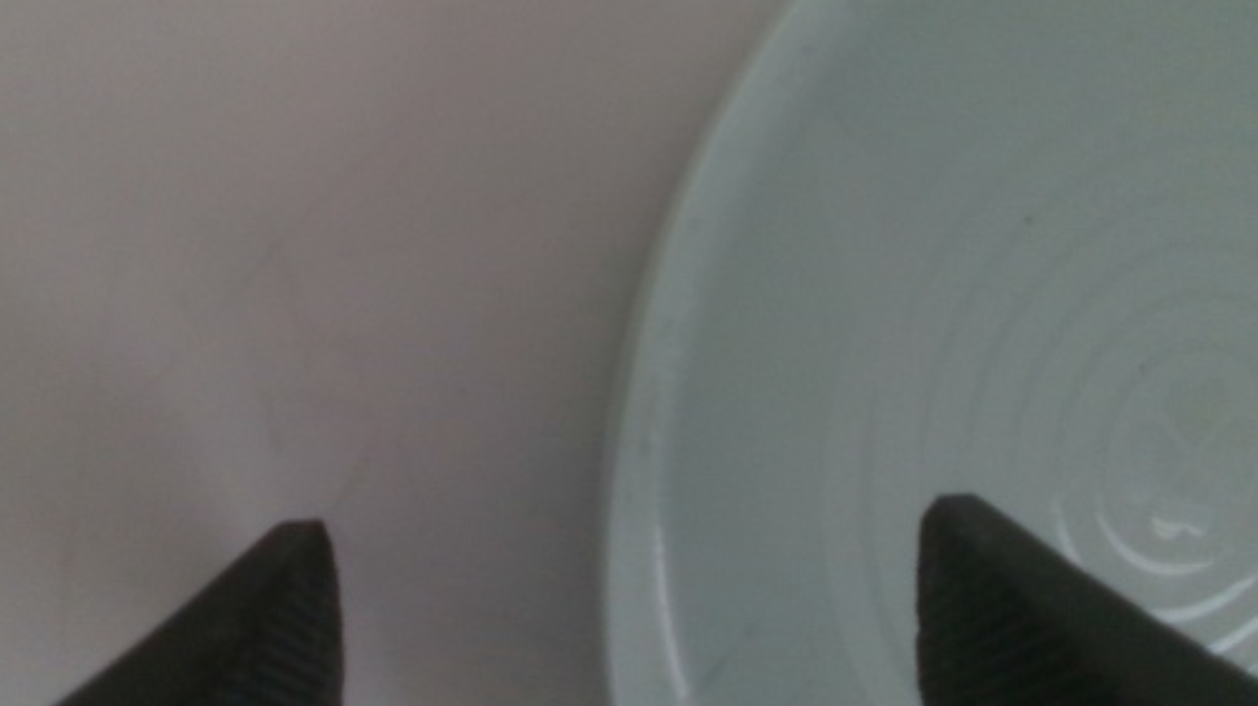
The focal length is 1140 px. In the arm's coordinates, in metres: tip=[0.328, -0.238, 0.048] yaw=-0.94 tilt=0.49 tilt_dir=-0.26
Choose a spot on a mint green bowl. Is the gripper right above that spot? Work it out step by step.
Mint green bowl: pixel (1056, 234)
Where the gripper would land: (579, 565)
Error right in the picture ≈ 0.072 m
Error up in the picture ≈ 0.037 m
Picture right, in the arm's axes = (cos(yaw), sin(yaw)) = (cos(-0.94), sin(-0.94)) = (0.590, -0.808)
Picture up, in the arm's axes = (-sin(yaw), cos(yaw)) = (0.808, 0.590)
Move = error right × picture right + error up × picture up = 0.072 × (0.590, -0.808) + 0.037 × (0.808, 0.590) = (0.072, -0.036) m
Target = tip + move = (0.328, -0.238) + (0.072, -0.036) = (0.400, -0.274) m
Distance to move = √(0.072² + (-0.036)²) = 0.080 m
Lined up (within 0.02 m)? 0.080 ≥ 0.02, so no
